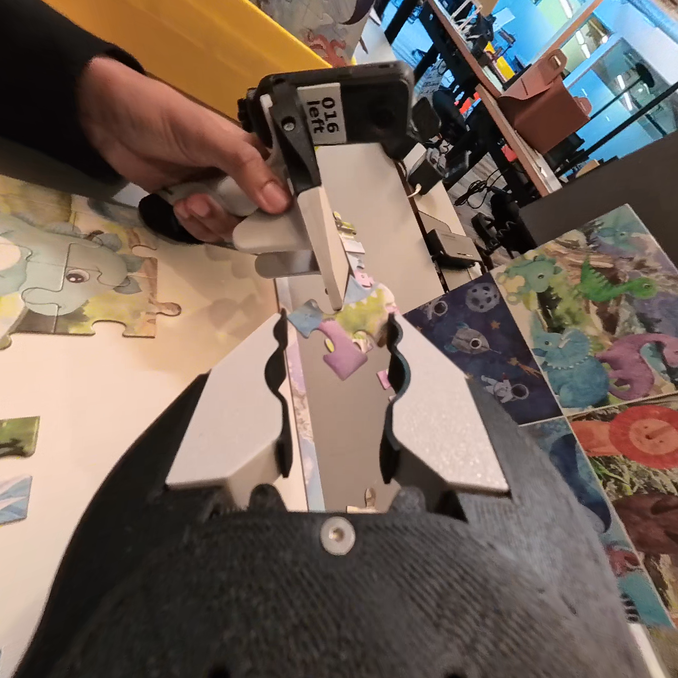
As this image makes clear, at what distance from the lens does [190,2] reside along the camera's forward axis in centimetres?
23.5

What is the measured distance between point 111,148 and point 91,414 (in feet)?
0.527

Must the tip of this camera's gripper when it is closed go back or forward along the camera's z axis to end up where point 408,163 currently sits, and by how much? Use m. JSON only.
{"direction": "forward", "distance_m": 0.436}

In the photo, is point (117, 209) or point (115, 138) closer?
point (115, 138)

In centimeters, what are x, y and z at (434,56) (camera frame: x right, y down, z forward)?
(79.5, -234.5, 236.0)

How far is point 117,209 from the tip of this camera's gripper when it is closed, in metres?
0.189

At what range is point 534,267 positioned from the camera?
0.271 metres

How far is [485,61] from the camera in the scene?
1.783 meters

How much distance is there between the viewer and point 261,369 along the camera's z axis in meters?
0.094

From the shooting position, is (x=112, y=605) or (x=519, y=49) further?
(x=519, y=49)

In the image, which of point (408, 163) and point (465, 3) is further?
point (465, 3)

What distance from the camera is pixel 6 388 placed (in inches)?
5.55

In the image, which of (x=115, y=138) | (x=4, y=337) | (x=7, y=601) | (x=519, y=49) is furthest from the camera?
(x=519, y=49)

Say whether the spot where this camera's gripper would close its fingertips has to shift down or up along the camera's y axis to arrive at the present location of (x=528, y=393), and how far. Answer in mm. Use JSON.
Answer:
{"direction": "down", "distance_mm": 65}

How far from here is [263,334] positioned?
111 mm

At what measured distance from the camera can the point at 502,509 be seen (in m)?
0.058

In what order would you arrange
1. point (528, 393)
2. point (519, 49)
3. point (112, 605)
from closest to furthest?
point (112, 605) → point (528, 393) → point (519, 49)

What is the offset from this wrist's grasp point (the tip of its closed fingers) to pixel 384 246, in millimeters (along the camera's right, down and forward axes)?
(65, -117, 252)

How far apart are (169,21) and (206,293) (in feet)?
0.801

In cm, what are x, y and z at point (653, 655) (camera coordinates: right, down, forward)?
(39.7, 39.9, 35.9)

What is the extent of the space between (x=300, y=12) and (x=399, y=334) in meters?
0.378

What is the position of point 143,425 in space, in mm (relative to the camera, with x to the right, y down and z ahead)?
(-114, 50, 166)

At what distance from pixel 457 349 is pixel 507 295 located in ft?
0.238

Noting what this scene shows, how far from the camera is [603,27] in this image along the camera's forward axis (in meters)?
4.185

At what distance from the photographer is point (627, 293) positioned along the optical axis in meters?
0.232

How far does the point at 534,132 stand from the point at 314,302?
2.386m

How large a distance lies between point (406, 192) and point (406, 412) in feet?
1.803
